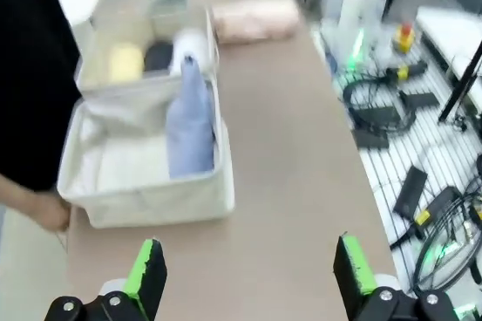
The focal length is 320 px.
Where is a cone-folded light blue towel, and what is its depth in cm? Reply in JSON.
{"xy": [189, 134], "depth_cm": 52.5}
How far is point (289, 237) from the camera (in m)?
0.536
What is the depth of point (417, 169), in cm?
74.6
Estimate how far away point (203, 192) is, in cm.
47.3
